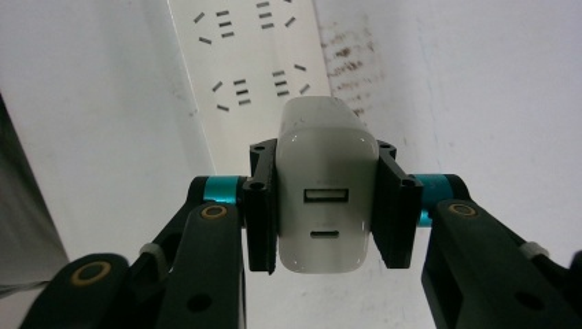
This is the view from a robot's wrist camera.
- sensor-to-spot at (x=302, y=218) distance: 98 mm
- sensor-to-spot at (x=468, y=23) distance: 222 mm
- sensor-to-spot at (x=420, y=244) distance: 253 mm
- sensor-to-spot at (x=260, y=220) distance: 85 mm
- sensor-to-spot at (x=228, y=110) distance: 191 mm
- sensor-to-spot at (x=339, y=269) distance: 105 mm
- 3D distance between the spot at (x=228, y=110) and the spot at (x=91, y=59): 106 mm
